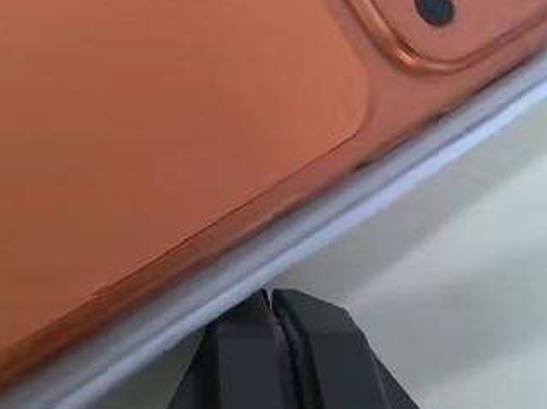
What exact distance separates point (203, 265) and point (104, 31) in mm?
32

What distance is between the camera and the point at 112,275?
78 millimetres

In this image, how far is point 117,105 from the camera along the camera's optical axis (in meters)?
0.08

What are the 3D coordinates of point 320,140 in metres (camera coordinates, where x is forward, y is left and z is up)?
(0.091, -0.006, 0.008)

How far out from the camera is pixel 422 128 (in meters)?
0.10

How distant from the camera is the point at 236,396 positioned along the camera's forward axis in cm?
6.6

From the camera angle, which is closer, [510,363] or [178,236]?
[178,236]

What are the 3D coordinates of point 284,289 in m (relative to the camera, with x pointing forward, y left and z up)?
(0.084, -0.001, -0.011)

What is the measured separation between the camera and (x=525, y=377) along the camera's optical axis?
0.12m

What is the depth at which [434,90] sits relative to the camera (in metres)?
0.10

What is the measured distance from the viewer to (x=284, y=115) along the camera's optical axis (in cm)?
8.9

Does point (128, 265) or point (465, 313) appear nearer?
point (128, 265)

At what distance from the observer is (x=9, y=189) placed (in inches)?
3.00

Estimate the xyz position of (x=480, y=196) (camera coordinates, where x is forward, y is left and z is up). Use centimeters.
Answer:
(12.1, -3.5, 0.1)

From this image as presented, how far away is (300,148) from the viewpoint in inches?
3.54

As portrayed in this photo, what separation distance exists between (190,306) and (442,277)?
0.05 m

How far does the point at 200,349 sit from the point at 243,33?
1.65 inches

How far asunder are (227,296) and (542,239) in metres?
0.07
